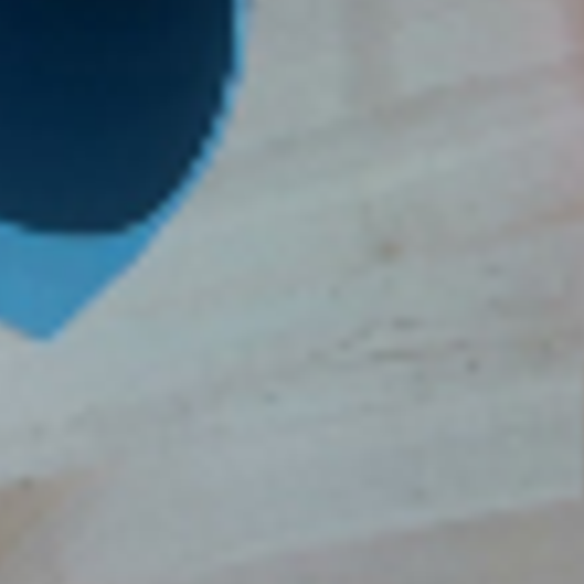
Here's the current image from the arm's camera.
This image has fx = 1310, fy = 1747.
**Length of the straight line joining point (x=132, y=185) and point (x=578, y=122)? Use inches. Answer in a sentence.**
They're about 5.6 inches apart.

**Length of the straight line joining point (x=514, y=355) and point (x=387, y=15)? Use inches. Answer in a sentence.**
They're about 3.4 inches apart.

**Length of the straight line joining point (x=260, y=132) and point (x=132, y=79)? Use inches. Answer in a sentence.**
They're about 2.6 inches apart.

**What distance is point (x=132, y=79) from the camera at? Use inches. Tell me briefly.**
About 11.2 inches from the camera.

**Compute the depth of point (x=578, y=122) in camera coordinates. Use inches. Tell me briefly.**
Depth: 13.6 inches.

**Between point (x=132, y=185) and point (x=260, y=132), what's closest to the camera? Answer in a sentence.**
Pretty sure it's point (x=132, y=185).

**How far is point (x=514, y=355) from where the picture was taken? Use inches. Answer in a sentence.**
The camera is 14.7 inches from point (x=514, y=355).

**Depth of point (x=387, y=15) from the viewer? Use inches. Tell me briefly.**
Approximately 13.1 inches.

